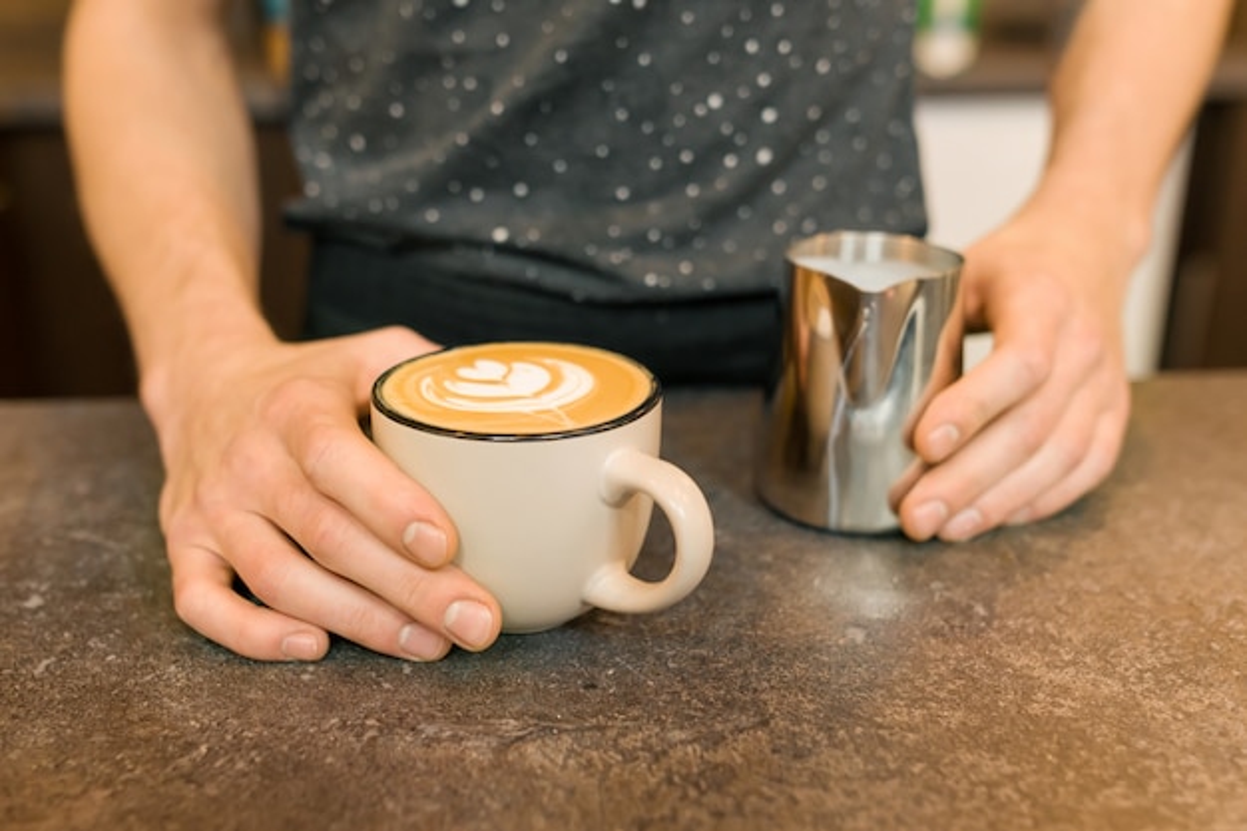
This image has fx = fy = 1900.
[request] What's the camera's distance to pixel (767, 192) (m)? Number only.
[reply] 0.850
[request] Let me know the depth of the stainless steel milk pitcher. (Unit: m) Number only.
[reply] 0.649
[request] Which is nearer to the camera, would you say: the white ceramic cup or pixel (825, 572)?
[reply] white ceramic cup
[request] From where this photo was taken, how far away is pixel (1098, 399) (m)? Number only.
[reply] 0.711
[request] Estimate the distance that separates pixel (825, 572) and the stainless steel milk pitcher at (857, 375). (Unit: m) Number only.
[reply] 0.068
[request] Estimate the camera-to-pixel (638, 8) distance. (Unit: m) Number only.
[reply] 0.800
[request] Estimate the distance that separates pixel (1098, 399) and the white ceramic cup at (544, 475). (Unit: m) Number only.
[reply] 0.255
